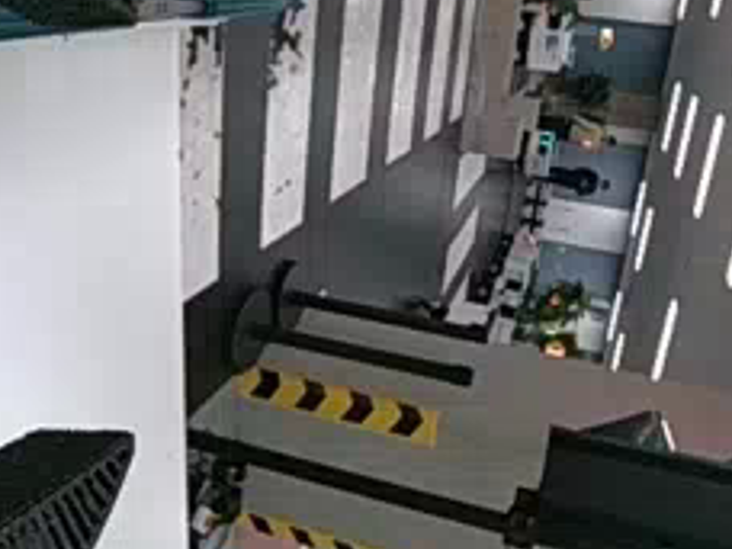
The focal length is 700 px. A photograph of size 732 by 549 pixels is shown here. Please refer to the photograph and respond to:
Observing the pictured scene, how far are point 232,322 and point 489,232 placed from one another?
28.630ft

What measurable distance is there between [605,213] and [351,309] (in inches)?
505.55

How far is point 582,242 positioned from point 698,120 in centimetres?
592.3

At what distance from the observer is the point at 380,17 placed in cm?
350.8

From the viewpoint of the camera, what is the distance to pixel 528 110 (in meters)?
7.912

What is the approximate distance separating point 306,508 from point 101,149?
2.534 m

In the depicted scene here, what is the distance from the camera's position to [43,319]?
20.95 inches

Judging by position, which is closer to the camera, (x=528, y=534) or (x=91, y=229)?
(x=91, y=229)

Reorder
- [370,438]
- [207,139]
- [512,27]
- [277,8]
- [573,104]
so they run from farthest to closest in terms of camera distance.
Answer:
[573,104]
[512,27]
[370,438]
[207,139]
[277,8]

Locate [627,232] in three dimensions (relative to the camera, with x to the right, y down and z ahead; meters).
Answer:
(5.596, -0.900, 14.580)

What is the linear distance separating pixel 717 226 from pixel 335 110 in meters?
5.467

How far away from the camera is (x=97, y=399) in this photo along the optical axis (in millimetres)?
618

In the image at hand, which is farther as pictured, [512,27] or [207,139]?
[512,27]

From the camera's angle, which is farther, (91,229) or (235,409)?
(235,409)

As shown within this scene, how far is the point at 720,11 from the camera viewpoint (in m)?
8.950

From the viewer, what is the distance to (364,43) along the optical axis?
3.379 m

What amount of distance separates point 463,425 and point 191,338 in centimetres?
104.2

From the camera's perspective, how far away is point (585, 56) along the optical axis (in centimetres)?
1389.7

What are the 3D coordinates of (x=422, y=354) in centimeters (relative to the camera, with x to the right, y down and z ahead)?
(26.0, 36.0, 319.2)

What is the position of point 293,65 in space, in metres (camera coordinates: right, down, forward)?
(-0.276, -0.811, 2.663)

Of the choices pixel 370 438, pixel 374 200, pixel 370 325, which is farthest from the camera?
pixel 374 200

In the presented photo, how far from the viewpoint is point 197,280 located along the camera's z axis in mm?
2307

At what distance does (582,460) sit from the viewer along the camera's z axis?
5.660ft
